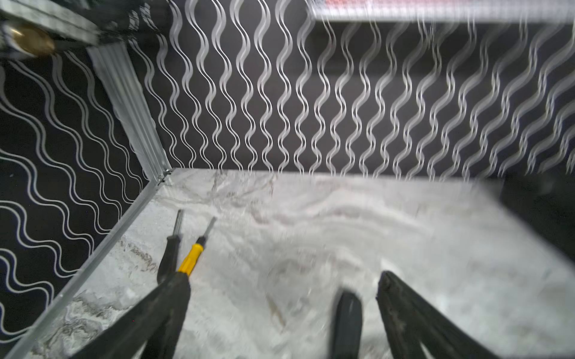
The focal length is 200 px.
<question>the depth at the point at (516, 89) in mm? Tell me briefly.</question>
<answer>The point at (516, 89) sits about 388 mm away.</answer>
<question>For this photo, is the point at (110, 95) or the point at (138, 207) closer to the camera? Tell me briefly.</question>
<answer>Looks like the point at (110, 95).</answer>
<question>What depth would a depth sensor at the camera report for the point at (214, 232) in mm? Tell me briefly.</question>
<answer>About 361 mm from the camera.</answer>
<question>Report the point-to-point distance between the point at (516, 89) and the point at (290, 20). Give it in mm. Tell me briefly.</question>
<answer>Best guess: 452 mm.</answer>
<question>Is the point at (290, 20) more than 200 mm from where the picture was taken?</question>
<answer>Yes.</answer>
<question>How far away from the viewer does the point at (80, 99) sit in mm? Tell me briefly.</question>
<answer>342 mm or so.</answer>
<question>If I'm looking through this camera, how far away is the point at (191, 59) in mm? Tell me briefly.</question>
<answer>The point at (191, 59) sits about 410 mm away.</answer>
